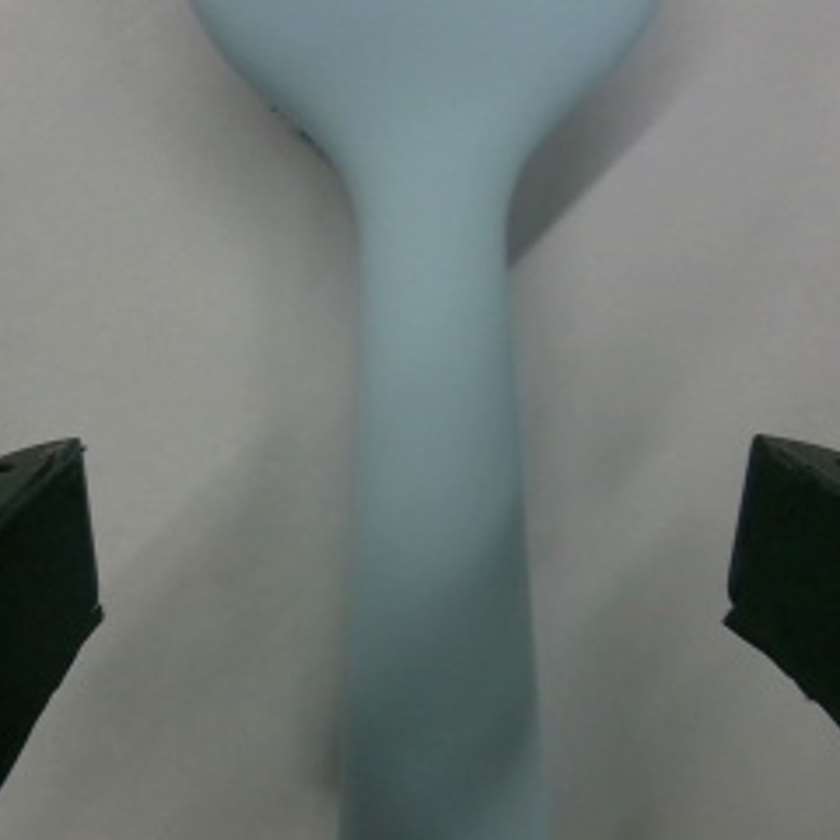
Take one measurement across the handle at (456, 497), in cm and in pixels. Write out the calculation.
Real size ≈ 2.0 cm
Endpoints: (358, 497), (519, 497)
Size in pixels = 519 − 358 = 161 px
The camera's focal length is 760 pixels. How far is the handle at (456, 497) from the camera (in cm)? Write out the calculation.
Depth = focal length × real size ÷ size in pixels = 760 × 2.0 ÷ 161 = 9.4 cm
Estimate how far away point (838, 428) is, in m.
0.135
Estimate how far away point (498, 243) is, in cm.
9.7
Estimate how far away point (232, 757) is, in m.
0.135
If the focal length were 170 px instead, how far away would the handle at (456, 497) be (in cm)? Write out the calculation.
Depth = focal length × real size ÷ size in pixels = 170 × 2.0 ÷ 161 = 2.1 cm
